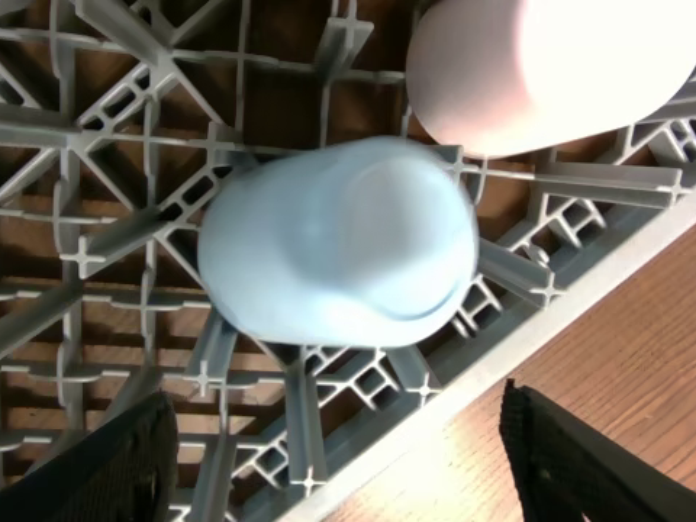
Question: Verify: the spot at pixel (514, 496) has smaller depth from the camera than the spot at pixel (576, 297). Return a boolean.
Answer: false

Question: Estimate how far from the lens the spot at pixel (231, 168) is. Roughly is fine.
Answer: 207 mm

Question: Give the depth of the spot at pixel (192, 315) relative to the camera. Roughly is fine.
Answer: 234 mm

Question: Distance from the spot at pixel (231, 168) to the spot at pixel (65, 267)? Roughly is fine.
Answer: 93 mm

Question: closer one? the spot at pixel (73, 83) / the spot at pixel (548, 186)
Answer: the spot at pixel (73, 83)

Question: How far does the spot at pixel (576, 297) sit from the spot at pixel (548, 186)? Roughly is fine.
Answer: 56 mm

